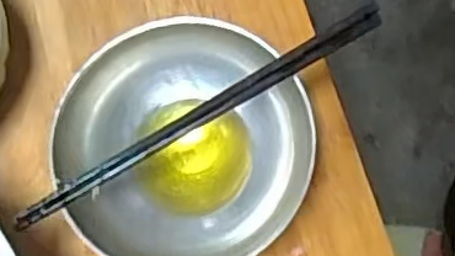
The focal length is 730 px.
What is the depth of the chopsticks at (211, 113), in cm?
43.2
